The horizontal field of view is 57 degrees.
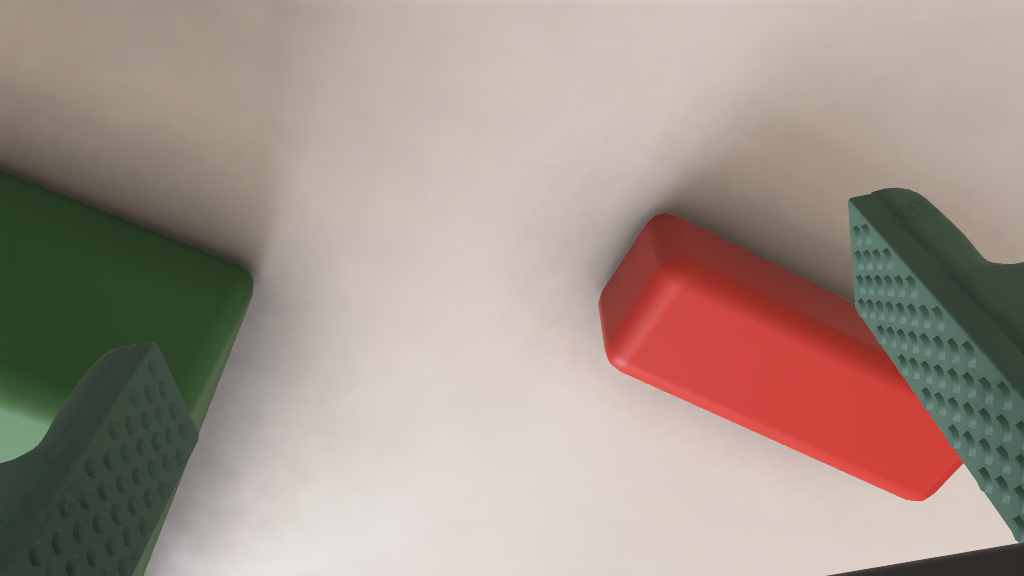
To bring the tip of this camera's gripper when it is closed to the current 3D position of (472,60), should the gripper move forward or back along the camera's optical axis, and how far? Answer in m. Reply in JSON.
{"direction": "forward", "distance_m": 0.141}

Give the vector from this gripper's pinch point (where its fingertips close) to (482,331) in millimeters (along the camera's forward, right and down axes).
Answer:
(189, -9, 10)

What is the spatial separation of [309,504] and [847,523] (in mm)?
219

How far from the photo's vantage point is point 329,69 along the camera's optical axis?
0.968 ft

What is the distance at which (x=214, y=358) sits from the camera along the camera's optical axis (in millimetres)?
283

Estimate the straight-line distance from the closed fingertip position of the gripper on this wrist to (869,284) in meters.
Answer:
0.06

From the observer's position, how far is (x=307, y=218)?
0.32 m

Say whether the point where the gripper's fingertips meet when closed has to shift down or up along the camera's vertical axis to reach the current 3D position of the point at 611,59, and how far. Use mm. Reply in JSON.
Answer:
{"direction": "up", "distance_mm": 77}

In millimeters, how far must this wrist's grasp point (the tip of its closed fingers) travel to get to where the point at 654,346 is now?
146

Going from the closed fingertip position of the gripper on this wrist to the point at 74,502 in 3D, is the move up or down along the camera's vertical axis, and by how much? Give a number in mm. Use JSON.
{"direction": "down", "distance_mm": 22}

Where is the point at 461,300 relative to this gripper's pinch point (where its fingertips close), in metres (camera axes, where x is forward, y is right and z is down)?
(0.182, -0.017, -0.001)

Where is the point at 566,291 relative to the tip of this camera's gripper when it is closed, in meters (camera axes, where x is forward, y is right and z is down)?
(0.180, 0.021, -0.005)

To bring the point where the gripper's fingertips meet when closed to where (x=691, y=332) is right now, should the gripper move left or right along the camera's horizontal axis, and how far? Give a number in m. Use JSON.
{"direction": "right", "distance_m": 0.056}

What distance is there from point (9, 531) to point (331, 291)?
222 mm

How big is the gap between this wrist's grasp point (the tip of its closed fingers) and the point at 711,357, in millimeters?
154

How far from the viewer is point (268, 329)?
342 millimetres

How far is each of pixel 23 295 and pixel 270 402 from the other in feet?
0.37

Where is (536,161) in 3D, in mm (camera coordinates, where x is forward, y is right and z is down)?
(309, 8, -42)

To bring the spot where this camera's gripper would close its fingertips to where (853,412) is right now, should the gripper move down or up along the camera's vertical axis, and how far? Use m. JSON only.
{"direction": "down", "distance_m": 0.034}

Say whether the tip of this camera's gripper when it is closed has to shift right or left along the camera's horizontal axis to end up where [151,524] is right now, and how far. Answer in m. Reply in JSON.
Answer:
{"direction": "left", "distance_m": 0.052}
